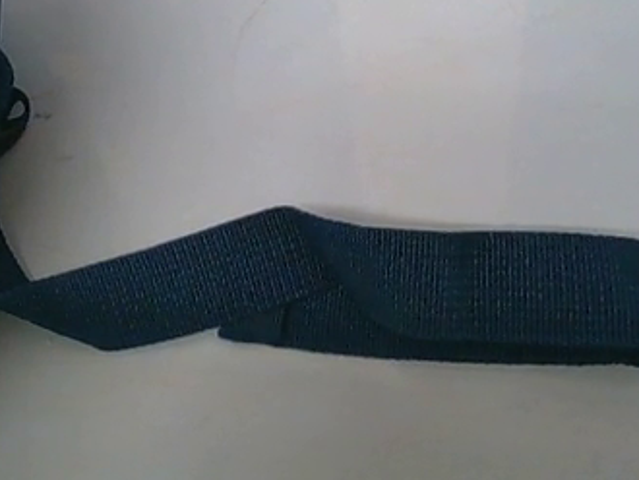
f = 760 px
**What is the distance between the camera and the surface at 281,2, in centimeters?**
approx. 27 centimeters

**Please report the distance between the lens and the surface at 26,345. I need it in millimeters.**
approx. 195 millimeters

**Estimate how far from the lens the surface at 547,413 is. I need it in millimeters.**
approx. 175 millimeters

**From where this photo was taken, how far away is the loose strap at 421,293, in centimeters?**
approx. 18 centimeters

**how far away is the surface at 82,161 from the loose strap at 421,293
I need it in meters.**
approx. 0.12 meters

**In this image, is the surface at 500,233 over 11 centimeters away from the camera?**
yes

